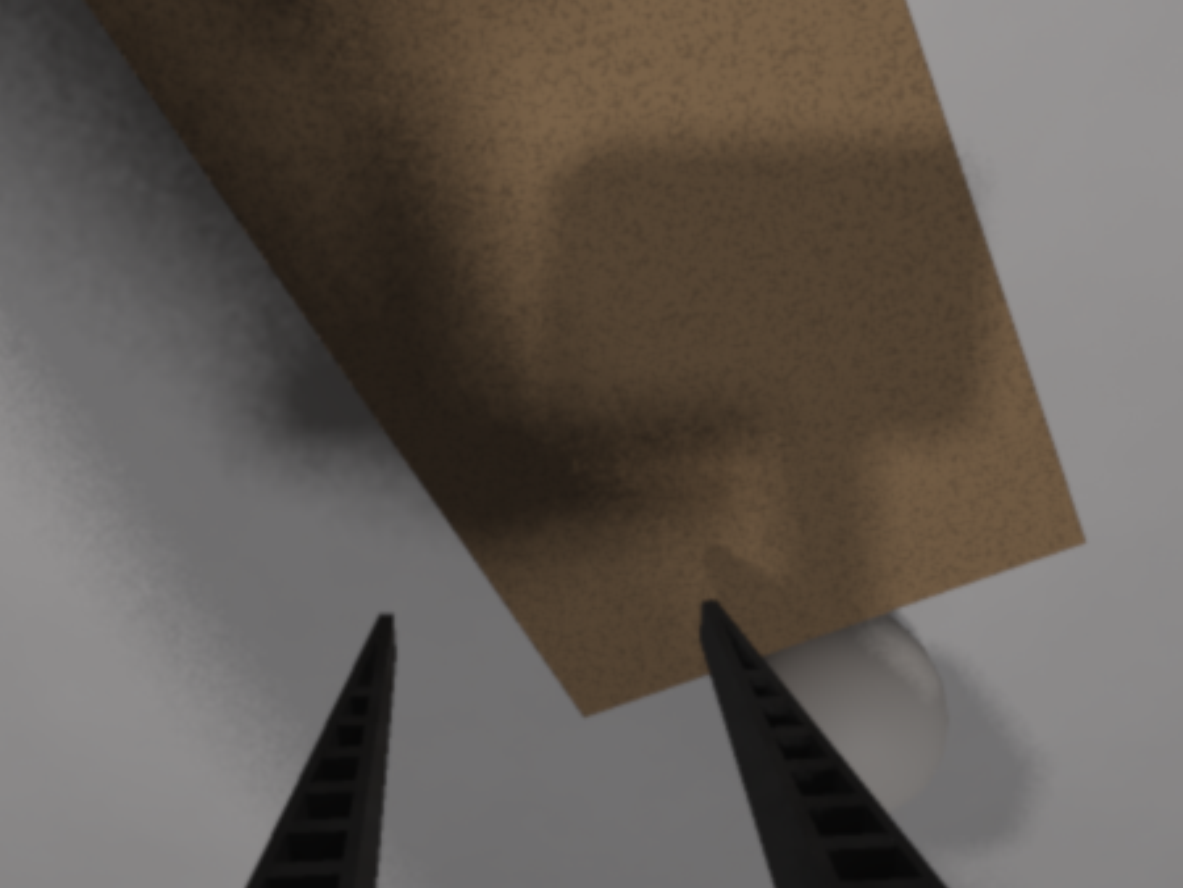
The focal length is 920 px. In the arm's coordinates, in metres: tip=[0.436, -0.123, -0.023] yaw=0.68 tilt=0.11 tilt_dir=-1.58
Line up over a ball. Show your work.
Ball: pixel (874, 702)
Spot straight below the gripper: (545, 458)
Error right in the picture ~ 0.080 m
Error up in the picture ~ -0.062 m
Picture right, in the arm's axes = (cos(yaw), sin(yaw)) = (cos(0.68), sin(0.68)) = (0.778, 0.629)
Picture up, in the arm's axes = (-sin(yaw), cos(yaw)) = (-0.629, 0.778)
Move = error right * picture right + error up * picture up = 0.080 * (0.778, 0.629) + (-0.062) * (-0.629, 0.778) = (0.101, 0.002) m
New position = tip + move = (0.436, -0.123) + (0.101, 0.002) = (0.537, -0.121) m
Length of the move = sqrt(0.101**2 + 0.002**2) = 0.101 m
Lined up to begin with (within 0.02 m)? 0.101 >= 0.02, so no
